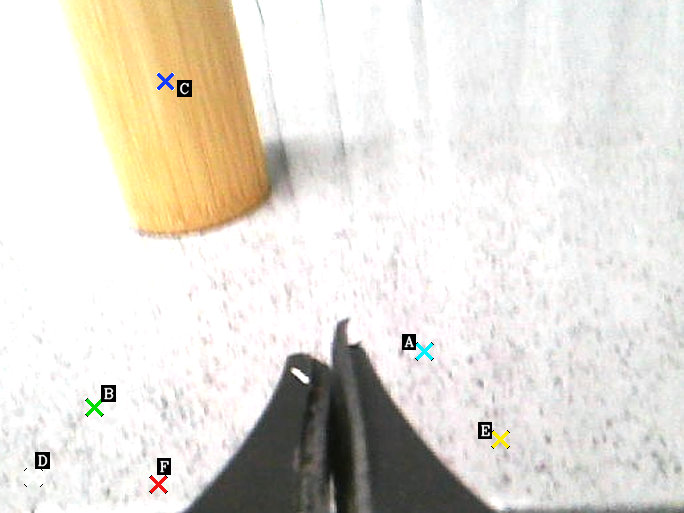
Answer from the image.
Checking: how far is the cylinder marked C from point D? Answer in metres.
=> It's about 0.170 m.
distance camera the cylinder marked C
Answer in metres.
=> Roughly 0.289 m from the viewpoint.
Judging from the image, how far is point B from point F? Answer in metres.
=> That's roughly 0.048 m.
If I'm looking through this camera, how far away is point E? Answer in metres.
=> That's 0.196 m.
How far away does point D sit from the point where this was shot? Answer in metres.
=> I'd say 0.208 m.
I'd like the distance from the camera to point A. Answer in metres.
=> Roughly 0.232 m.
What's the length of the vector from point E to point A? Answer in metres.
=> ~0.045 m
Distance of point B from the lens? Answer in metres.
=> 0.232 m, roughly.
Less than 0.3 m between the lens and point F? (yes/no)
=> Yes.
